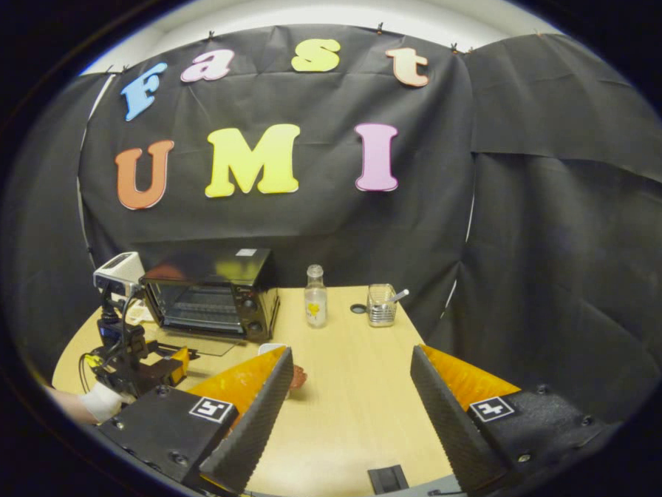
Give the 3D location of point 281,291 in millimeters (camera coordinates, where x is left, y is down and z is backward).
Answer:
(175, 166, -799)

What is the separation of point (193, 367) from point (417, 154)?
3.394ft

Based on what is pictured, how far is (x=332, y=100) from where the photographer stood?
729 millimetres

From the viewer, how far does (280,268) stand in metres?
0.885

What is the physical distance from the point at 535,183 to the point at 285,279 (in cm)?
98.9

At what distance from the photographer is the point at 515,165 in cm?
58.4

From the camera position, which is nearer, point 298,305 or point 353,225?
point 298,305

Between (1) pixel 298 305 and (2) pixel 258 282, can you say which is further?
(1) pixel 298 305

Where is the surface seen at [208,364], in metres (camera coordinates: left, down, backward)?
(0.282, 0.289, -0.418)

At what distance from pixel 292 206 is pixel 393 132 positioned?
491 mm

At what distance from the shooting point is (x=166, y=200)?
0.728m

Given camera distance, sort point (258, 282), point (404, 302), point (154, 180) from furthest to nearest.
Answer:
point (404, 302)
point (154, 180)
point (258, 282)

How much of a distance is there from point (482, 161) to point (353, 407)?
101.9 centimetres

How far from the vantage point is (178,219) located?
2.508ft

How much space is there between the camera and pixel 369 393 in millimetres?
373

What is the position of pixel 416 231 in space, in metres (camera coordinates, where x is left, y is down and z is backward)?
(-0.335, -0.080, -0.885)

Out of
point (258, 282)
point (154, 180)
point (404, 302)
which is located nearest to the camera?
point (258, 282)

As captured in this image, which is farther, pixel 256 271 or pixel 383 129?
pixel 383 129

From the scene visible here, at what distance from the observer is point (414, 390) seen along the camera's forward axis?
0.368 m

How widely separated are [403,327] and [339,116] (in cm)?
83.2

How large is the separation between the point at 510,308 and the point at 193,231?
121.4 centimetres

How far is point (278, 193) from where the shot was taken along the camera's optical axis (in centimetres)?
81.5

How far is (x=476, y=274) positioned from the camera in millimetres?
835
